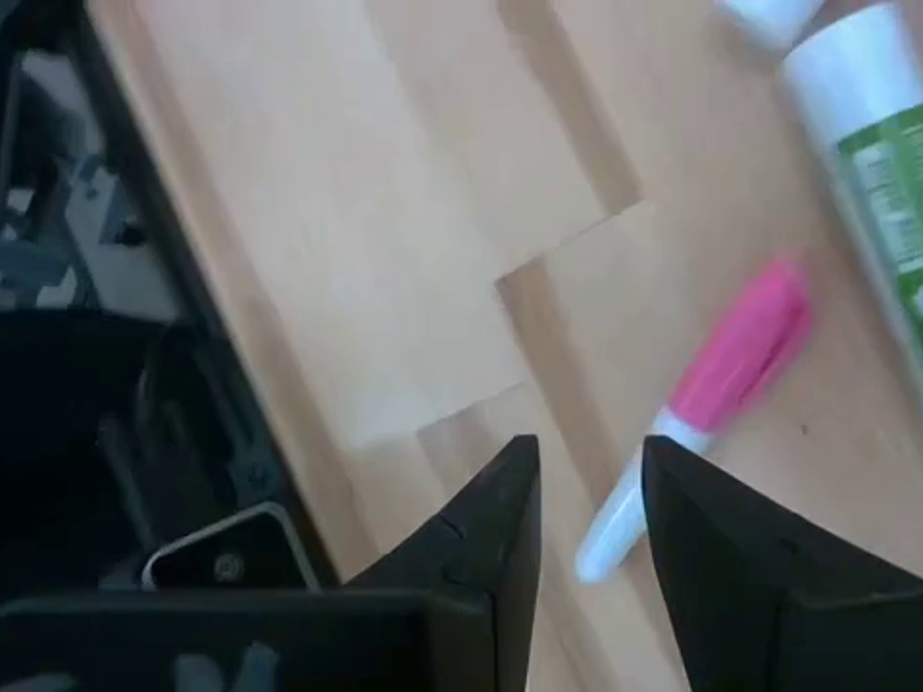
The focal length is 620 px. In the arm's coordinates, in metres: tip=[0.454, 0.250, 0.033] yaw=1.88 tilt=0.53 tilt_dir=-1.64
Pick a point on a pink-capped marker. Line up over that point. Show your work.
Pink-capped marker: pixel (752, 346)
Where the gripper would land: (655, 405)
Offset right in the picture ≈ 0.022 m
Offset up in the picture ≈ 0.017 m
Picture right, in the arm's axes = (cos(yaw), sin(yaw)) = (cos(1.88), sin(1.88)) = (-0.304, 0.953)
Picture up, in the arm's axes = (-sin(yaw), cos(yaw)) = (-0.953, -0.304)
Move = offset right × picture right + offset up × picture up = 0.022 × (-0.304, 0.953) + 0.017 × (-0.953, -0.304) = (-0.023, 0.016) m
New position = tip + move = (0.454, 0.250) + (-0.023, 0.016) = (0.431, 0.266) m
Length of the move = √((-0.023)² + 0.016²) = 0.028 m
Already lined up (within 0.02 m)? 0.028 ≥ 0.02, so no
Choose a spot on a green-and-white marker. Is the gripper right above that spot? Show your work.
Green-and-white marker: pixel (860, 85)
Where the gripper would land: (655, 405)
Offset right in the picture ≈ 0.037 m
Offset up in the picture ≈ 0.063 m
Picture right, in the arm's axes = (cos(yaw), sin(yaw)) = (cos(1.88), sin(1.88)) = (-0.304, 0.953)
Picture up, in the arm's axes = (-sin(yaw), cos(yaw)) = (-0.953, -0.304)
Move = offset right × picture right + offset up × picture up = 0.037 × (-0.304, 0.953) + 0.063 × (-0.953, -0.304) = (-0.071, 0.016) m
New position = tip + move = (0.454, 0.250) + (-0.071, 0.016) = (0.383, 0.266) m
Length of the move = √((-0.071)² + 0.016²) = 0.073 m
Lined up (within 0.02 m)? 0.073 ≥ 0.02, so no
